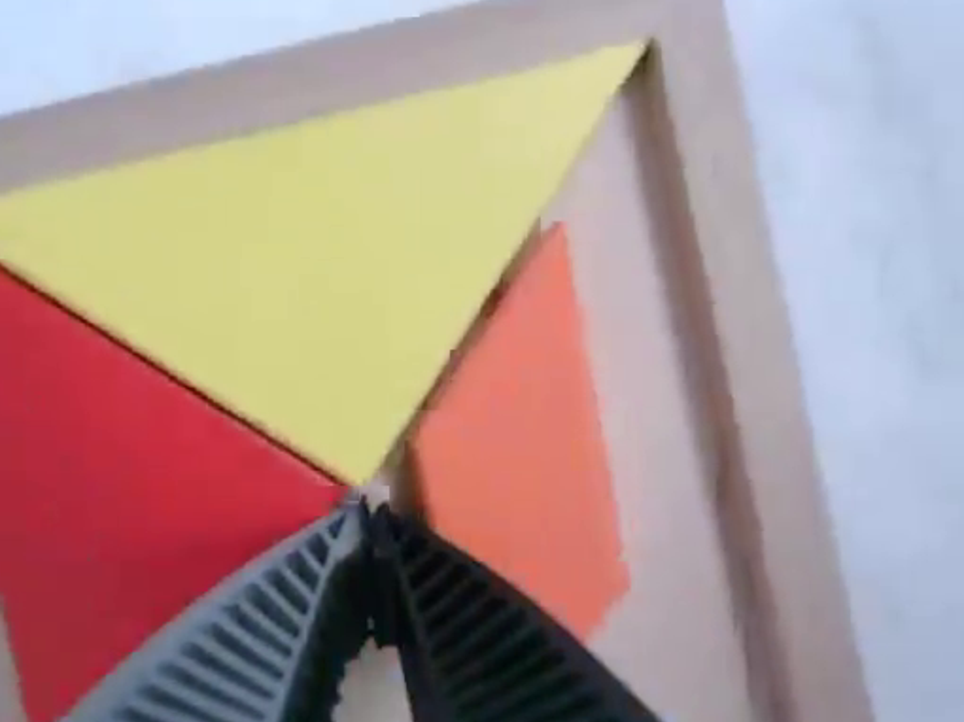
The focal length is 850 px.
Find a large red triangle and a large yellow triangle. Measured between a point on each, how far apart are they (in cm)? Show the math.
Large red triangle: pixel (80, 435), depth ≈ 11.8 cm
Large yellow triangle: pixel (305, 250), depth ≈ 11.6 cm
Difference in the image plane ≈ 4.0 cm
Depth difference = 11.8 − 11.6 = 0.2 cm
Distance = √(difference in the image plane² + depth difference²) = √(4.0² + 0.2²) = 4.0 cm
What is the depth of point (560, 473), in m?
0.120
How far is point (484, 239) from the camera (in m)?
0.116
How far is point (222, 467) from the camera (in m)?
0.117
